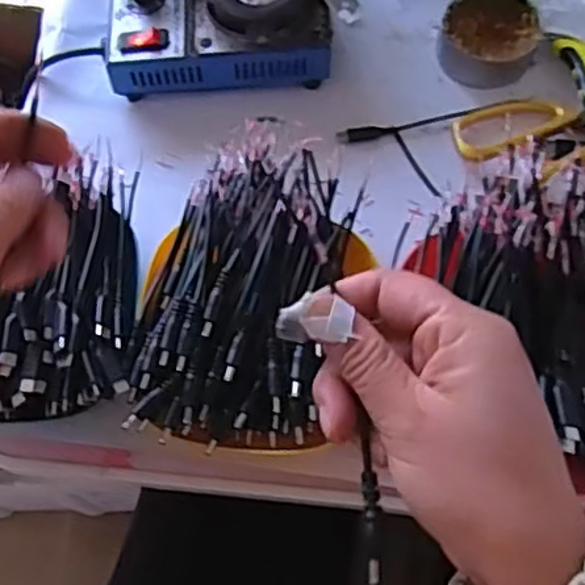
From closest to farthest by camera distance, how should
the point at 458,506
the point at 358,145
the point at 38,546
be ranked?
the point at 458,506, the point at 358,145, the point at 38,546

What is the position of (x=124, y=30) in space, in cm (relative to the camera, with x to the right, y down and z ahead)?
(-11.4, -17.7, 49.8)

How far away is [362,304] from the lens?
29.9 cm

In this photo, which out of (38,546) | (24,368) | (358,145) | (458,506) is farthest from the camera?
(38,546)

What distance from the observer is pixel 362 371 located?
285mm

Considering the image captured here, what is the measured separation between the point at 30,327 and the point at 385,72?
0.296 m

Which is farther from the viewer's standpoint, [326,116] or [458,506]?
[326,116]

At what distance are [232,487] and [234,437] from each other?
4.3 centimetres

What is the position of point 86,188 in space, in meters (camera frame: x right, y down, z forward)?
(-0.125, -0.063, 0.445)

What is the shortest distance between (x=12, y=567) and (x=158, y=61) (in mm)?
678

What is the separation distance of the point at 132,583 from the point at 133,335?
16.8 centimetres

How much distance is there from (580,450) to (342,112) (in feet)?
0.852

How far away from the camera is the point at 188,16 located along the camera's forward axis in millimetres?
496

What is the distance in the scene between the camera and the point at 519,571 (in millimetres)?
259

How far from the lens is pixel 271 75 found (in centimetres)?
50.7

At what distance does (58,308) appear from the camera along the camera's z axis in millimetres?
405

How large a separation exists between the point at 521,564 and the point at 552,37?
14.77 inches

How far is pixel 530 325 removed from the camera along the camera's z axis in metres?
0.404

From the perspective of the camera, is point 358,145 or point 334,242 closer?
point 334,242

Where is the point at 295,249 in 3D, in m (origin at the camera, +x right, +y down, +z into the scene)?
(0.001, -0.024, 0.420)

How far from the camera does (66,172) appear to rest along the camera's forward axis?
44.1cm

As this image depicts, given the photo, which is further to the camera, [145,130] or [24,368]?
[145,130]

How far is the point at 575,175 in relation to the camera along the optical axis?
1.425 feet
